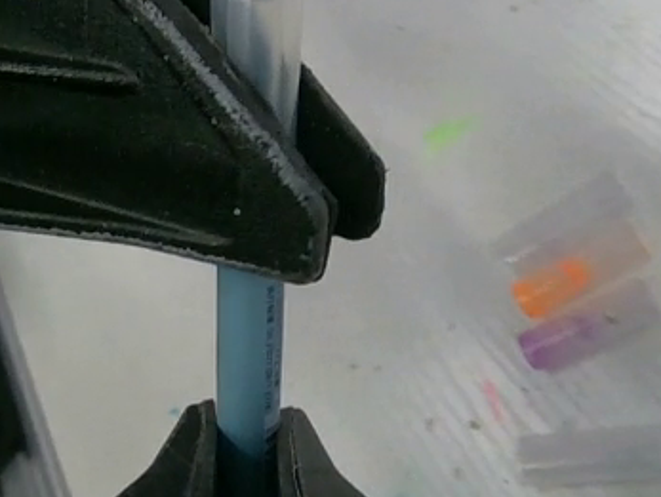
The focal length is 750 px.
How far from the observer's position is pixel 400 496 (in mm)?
252

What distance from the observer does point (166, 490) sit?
93 millimetres

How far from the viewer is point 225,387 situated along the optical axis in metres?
0.12

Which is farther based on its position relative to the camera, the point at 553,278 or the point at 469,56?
the point at 469,56

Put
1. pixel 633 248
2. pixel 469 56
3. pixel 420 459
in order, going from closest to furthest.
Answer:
pixel 633 248
pixel 420 459
pixel 469 56

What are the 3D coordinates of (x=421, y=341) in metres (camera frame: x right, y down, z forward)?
(0.031, 0.032, 0.261)

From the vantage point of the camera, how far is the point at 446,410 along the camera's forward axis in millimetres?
250

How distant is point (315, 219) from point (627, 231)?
0.16 m

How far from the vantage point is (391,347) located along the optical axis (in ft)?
0.88

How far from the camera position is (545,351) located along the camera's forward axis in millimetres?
236

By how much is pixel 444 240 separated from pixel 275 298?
6.09 inches

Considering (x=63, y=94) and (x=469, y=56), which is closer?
(x=63, y=94)

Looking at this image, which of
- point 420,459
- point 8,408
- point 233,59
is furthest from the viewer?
point 8,408

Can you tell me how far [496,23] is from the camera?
275 mm

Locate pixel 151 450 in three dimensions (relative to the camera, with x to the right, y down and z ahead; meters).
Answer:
(-0.079, 0.090, 0.323)

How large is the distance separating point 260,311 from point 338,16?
228 millimetres

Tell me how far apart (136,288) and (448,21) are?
7.24 inches

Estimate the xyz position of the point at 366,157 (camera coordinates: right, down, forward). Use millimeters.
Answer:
(5, -14, 114)

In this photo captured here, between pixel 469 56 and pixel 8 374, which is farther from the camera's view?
pixel 8 374

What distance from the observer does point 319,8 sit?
326 millimetres

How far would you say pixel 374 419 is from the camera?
265mm

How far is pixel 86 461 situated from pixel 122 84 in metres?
0.29
